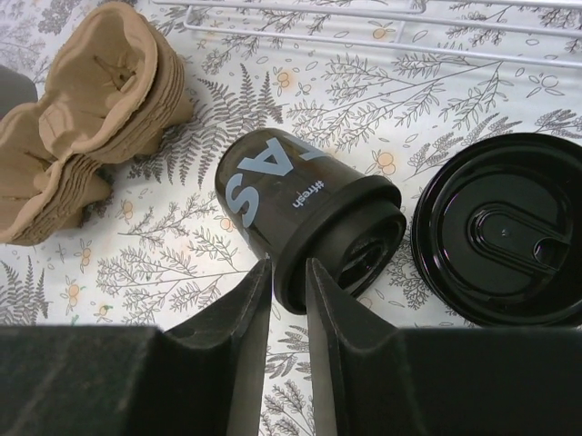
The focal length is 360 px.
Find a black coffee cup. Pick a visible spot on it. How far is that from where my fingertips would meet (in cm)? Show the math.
Where the fingertips would meet: at (288, 268), depth ≈ 14.9 cm
Black coffee cup: at (297, 204), depth ≈ 16.7 cm
Ahead = object depth - fingertip depth = 16.7 - 14.9 = 1.8 cm
Right of the fingertips ≈ 0.4 cm
Down from the fingertips ≈ -2.7 cm
Distance = √(ahead² + right² + down²) = √(1.8² + 0.4² + (-2.7)²) = 3.3 cm
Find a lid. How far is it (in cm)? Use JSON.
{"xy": [497, 222], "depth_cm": 17.3}
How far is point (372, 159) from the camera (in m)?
0.247
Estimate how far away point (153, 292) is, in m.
0.296
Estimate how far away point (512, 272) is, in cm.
17.1
